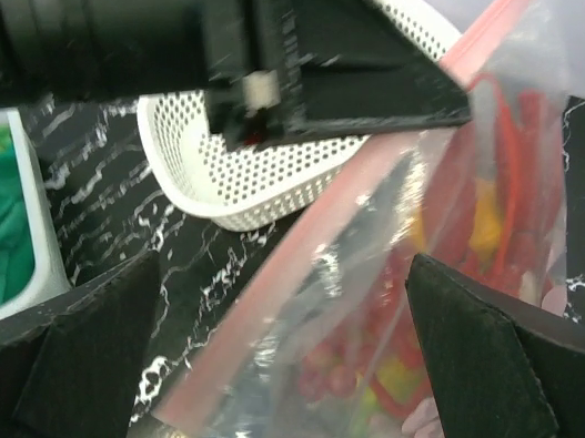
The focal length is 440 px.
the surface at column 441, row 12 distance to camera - 52.7 centimeters
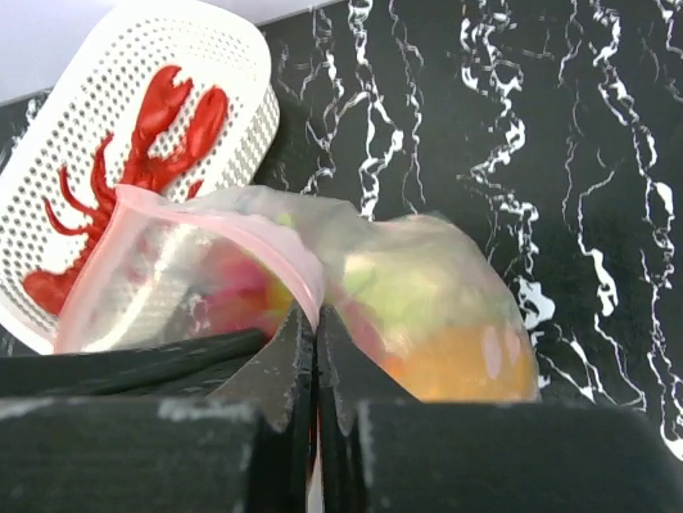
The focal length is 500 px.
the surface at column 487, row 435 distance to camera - 3.4 centimeters
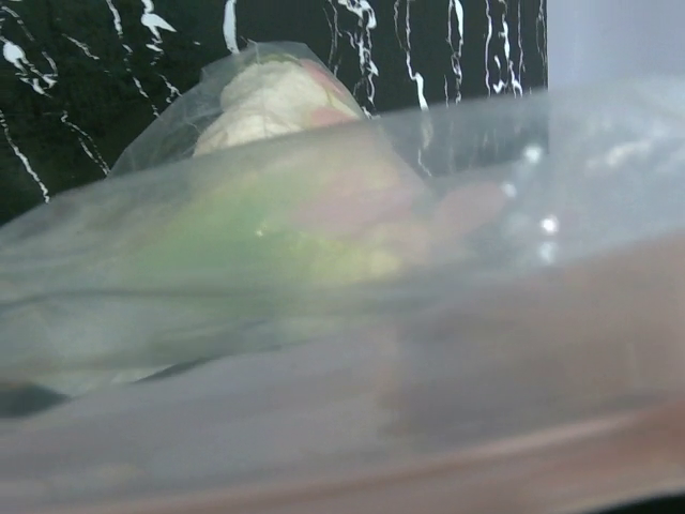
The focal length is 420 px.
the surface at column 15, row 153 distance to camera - 16.1 centimeters
